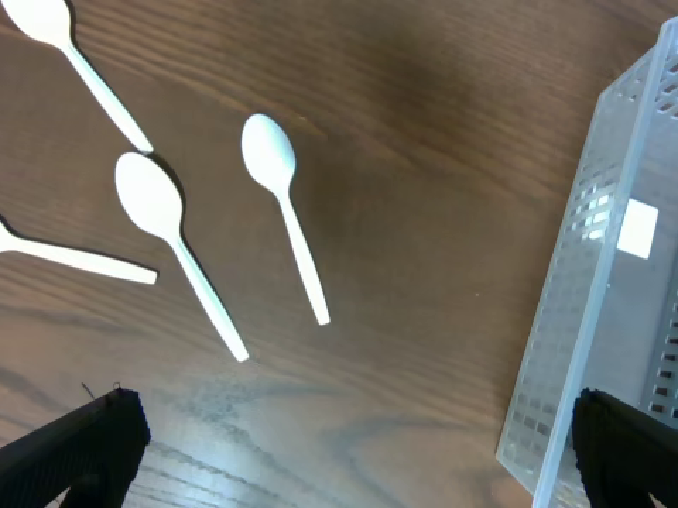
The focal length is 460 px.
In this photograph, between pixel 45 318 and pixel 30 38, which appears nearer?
pixel 45 318

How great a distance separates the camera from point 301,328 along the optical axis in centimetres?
34.0

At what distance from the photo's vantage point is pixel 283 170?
0.350m

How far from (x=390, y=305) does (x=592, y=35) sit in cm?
29.9

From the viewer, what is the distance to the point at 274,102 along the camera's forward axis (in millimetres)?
359

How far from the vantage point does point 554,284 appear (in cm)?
34.0

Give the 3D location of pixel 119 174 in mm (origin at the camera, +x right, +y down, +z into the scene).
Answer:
(-159, -58, 337)

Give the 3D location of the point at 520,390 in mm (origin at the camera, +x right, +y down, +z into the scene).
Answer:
(134, 101, 333)

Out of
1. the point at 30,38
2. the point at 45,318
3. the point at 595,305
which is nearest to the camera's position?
the point at 595,305

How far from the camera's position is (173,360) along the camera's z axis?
329 millimetres

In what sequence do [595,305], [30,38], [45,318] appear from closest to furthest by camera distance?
[595,305] → [45,318] → [30,38]

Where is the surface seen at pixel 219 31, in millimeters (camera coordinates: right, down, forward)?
(-94, -175, 363)

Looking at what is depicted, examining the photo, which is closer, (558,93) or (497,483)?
(497,483)

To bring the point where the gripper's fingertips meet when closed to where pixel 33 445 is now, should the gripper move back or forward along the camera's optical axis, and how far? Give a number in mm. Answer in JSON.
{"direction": "back", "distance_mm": 24}

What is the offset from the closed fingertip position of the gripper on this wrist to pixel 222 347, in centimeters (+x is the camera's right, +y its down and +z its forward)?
(-8.6, 3.4, 23.8)

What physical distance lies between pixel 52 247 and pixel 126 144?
91mm

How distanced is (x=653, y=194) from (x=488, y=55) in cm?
18.1

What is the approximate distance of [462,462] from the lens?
13.31 inches

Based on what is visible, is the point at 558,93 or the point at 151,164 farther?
the point at 558,93

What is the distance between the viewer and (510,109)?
377 mm

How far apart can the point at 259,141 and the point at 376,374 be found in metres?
0.196

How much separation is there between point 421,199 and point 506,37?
0.164 meters

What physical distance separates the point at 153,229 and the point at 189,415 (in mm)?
136

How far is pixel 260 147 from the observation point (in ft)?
1.150

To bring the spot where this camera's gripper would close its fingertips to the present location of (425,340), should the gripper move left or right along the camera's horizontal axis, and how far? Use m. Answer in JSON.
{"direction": "right", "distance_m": 0.064}

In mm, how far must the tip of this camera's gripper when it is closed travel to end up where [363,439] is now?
260

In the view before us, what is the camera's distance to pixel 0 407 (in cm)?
31.6
